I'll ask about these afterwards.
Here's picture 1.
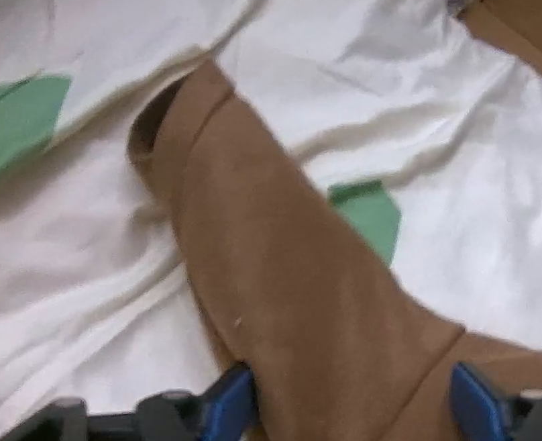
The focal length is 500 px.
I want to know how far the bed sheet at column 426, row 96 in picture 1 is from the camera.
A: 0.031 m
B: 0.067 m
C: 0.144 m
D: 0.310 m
D: 0.310 m
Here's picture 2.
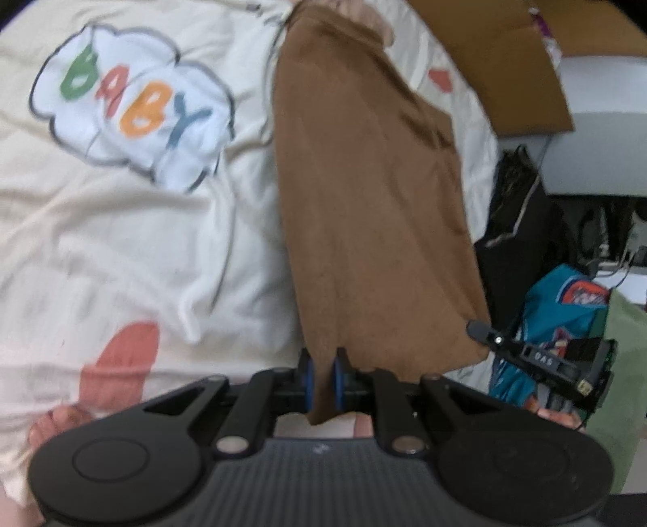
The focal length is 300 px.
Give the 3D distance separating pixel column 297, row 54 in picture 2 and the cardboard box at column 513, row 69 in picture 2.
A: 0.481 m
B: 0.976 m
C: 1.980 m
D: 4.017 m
A: 0.481 m
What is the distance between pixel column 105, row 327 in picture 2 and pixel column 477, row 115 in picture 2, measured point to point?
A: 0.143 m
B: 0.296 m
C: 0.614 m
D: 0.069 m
C: 0.614 m
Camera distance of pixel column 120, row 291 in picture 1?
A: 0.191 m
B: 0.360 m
A: 0.191 m
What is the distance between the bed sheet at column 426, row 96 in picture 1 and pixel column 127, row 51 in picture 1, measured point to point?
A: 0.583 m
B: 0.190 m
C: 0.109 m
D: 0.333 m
B: 0.190 m
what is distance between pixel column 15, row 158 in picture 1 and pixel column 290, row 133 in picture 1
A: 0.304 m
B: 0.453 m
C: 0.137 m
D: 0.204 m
C: 0.137 m
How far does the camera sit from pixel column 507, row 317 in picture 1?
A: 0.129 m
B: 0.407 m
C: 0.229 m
C: 0.229 m
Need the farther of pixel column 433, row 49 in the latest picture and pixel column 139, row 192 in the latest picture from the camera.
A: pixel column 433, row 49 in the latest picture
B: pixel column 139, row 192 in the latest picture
A: pixel column 433, row 49 in the latest picture
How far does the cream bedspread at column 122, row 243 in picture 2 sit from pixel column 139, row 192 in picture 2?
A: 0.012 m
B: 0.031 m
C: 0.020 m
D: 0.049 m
B: 0.031 m
